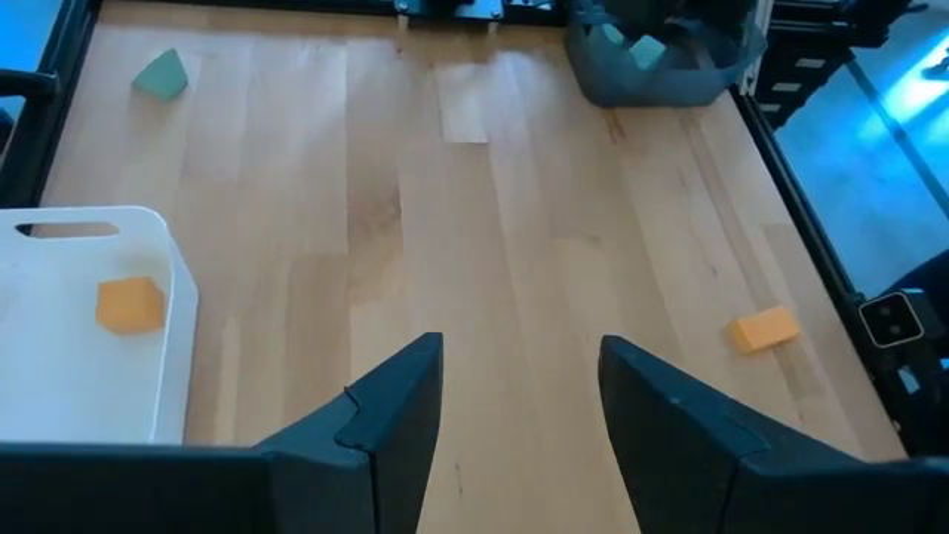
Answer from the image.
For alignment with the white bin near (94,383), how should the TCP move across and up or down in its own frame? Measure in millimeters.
284 millimeters to the left, then 134 millimeters down

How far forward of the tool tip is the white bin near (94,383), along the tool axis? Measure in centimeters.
19.3 centimeters

